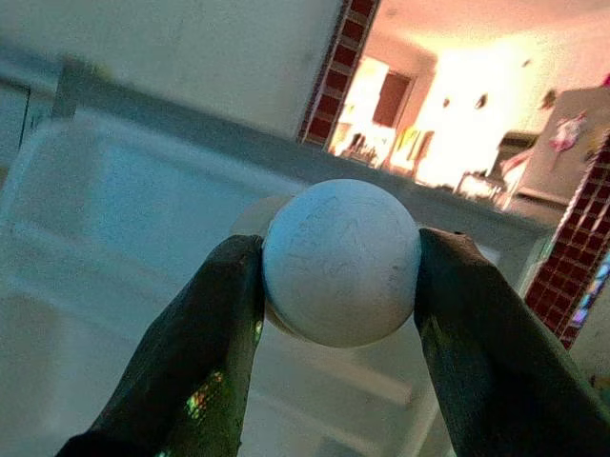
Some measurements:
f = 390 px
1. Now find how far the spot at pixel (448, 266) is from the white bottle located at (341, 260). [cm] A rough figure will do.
2 cm
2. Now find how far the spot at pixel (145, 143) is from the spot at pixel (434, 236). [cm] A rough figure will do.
27 cm
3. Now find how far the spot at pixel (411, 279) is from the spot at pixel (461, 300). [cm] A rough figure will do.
2 cm
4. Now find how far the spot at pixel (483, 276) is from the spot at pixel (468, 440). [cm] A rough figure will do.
3 cm
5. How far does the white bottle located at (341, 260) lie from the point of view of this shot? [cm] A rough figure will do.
8 cm
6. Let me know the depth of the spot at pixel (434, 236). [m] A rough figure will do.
0.09 m
